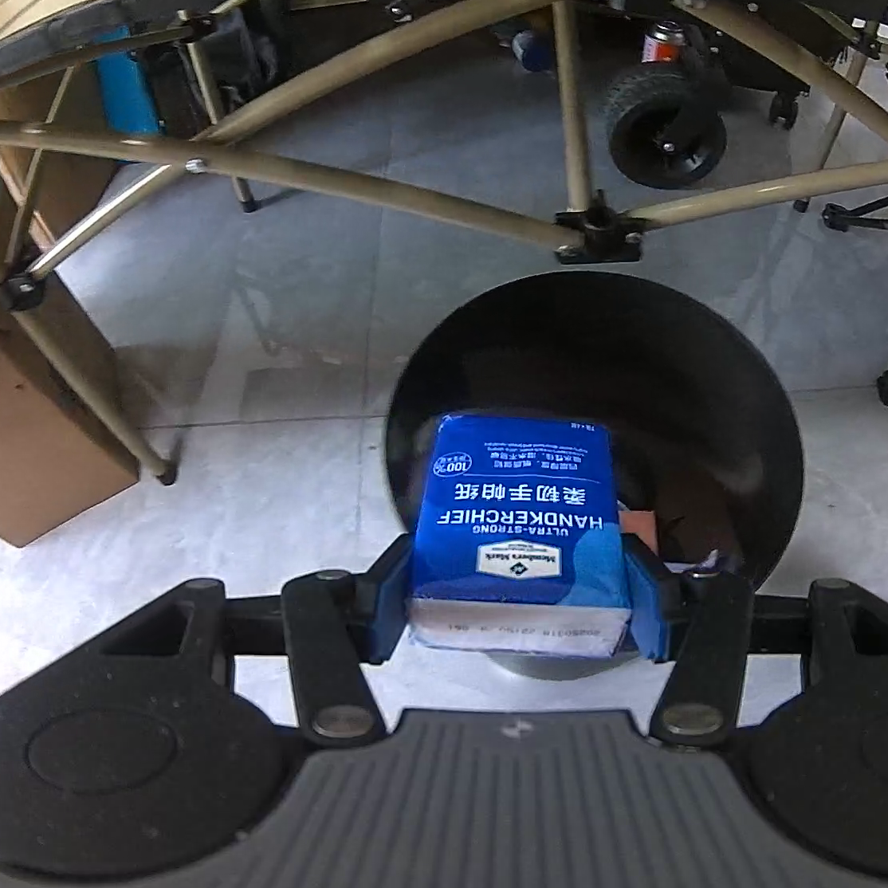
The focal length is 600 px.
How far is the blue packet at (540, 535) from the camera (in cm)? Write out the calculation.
Physical span ≈ 4.8 cm
Edge pixels: (417, 528), (620, 541)
Apparent span = √((620 - 417)² + (541 - 528)²) = 203 px
Distance = focal length × physical span / apparent span = 600 × 4.8 / 203 = 14.2 cm
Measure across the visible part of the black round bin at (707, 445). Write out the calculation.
Physical span ≈ 21.9 cm
Edge pixels: (397, 383), (801, 446)
Apparent span = √((801 - 397)² + (446 - 383)²) = 409 px
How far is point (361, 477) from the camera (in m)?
0.572
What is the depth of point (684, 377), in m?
0.383
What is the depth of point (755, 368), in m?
0.325
